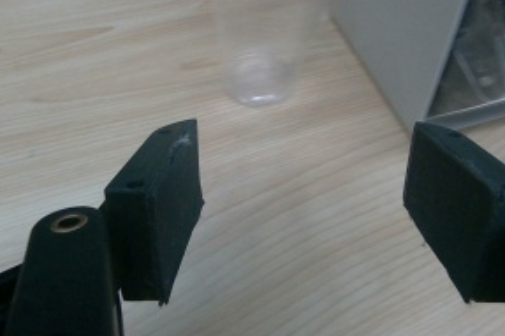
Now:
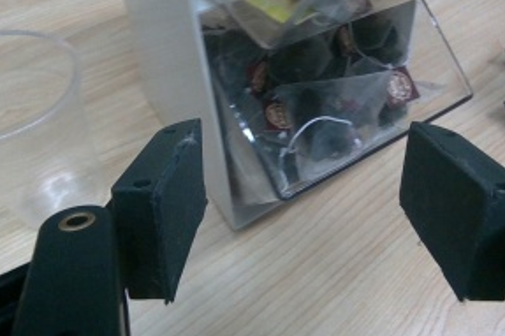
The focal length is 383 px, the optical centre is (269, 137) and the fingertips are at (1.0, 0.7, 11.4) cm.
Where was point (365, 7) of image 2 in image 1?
out of view
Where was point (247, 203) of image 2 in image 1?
[451, 110]
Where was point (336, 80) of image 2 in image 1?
out of view
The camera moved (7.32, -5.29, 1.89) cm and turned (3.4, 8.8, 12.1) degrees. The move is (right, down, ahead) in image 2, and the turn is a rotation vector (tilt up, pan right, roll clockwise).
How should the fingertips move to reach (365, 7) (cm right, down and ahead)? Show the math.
In image 1: out of view, so can't triangulate
Depth ≈ 13.6 cm
Right of the camera = (x - centre x) × depth / focal length = (365 - 269) × 13.6 / 383 = 3.4 cm
Down from the camera = (y - centre y) × depth / focal length = (7 - 137) × 13.6 / 383 = -4.6 cm
Offset = (right, down, depth) - fingertips = (3.4, -4.6, 13.6) - (1.0, 0.7, 11.4) = (2.4, -5.3, 2.2) cm
Between the fingers? no
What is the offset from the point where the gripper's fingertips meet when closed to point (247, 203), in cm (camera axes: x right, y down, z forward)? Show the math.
In image 1: (451, 110)
Lens distortion: small
With the camera's turn undone = (451, 110) rotated by (-3.4, -8.8, -12.1) degrees = (376, 104)
Disparity in x = 376 - 247 = 129 px
Pixels from centre = 376 - 269 = 107 px
Depth = (focal length × move right - pixels from centre × move ahead) / disparity = (383 × 7.32 - 107 × 1.89) / 129 = (2803.56 - 202.23) / 129 = 2601.33 / 129 = 20.2 cm
Right of the camera = (x - centre x) × depth / focal length = (247 - 269) × 20.2 / 383 = -1.2 cm
Down from the camera = (y - centre y) × depth / focal length = (203 - 137) × 20.2 / 383 = 3.5 cm
Offset = (right, down, depth) - fingertips = (-1.2, 3.5, 20.2) - (1.0, 0.7, 11.4) = (-2.2, 2.8, 8.8) cm
Between the fingers? no
